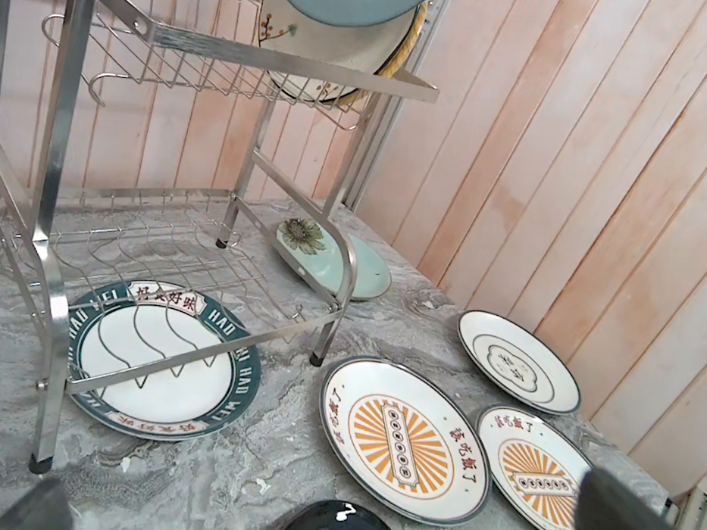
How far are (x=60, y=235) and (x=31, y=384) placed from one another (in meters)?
0.22

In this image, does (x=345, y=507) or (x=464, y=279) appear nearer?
(x=345, y=507)

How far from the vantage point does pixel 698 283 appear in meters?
0.76

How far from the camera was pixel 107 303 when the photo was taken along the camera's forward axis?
52.9 cm

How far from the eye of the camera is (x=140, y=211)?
2.357ft

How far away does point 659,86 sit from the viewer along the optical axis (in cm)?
75.9

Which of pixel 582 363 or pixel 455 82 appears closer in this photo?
pixel 582 363

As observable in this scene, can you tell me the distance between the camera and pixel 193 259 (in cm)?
68.5

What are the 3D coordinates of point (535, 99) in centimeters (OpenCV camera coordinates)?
(30.7, -26.6, 86.7)

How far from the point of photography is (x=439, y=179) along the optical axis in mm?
996

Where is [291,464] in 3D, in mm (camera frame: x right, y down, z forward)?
(-61, 175, 503)

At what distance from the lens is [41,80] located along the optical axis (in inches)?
22.79

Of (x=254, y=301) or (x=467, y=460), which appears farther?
(x=254, y=301)

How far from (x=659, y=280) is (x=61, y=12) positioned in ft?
2.89

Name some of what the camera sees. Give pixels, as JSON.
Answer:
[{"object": "mint plate", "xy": [334, 254]}]

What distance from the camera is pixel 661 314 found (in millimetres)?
797

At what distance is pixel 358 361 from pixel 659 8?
651 millimetres

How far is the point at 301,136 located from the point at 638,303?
61.2cm
